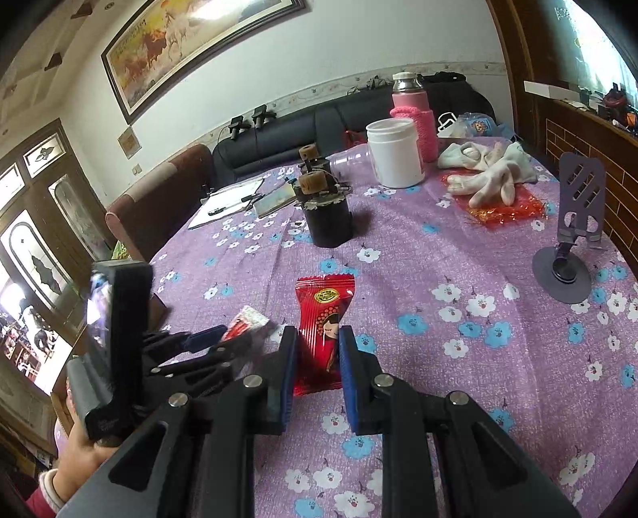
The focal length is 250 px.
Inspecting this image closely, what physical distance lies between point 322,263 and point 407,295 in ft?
0.374

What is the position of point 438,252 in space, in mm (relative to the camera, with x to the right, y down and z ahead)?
(126, -7, 241)

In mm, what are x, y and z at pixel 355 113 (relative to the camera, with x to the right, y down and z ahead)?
(205, -824, 1210)

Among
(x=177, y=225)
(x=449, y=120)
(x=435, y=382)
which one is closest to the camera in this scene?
(x=435, y=382)

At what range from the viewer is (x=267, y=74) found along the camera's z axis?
130.6 centimetres

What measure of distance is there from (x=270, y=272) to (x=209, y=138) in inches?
73.86

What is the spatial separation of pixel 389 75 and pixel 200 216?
139.5cm

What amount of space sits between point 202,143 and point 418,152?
1932 millimetres

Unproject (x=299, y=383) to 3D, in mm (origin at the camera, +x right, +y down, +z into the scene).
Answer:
(-9, 56, 101)

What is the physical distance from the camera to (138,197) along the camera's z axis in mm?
1153

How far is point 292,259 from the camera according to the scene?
1.070 ft

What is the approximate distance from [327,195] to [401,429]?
29.5cm

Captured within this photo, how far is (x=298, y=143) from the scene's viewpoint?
1.359 meters

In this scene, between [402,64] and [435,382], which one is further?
[402,64]

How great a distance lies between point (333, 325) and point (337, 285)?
0.084 ft

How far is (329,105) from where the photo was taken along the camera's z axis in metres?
1.271

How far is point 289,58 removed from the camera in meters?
1.218

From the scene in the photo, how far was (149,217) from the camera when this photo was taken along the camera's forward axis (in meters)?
1.236

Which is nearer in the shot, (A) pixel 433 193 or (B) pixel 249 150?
(A) pixel 433 193

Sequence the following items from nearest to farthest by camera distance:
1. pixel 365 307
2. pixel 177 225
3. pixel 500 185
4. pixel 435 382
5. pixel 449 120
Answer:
pixel 435 382, pixel 365 307, pixel 500 185, pixel 449 120, pixel 177 225

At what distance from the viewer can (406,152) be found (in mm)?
342

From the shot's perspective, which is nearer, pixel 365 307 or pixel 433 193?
pixel 365 307

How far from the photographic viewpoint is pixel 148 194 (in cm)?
121.9
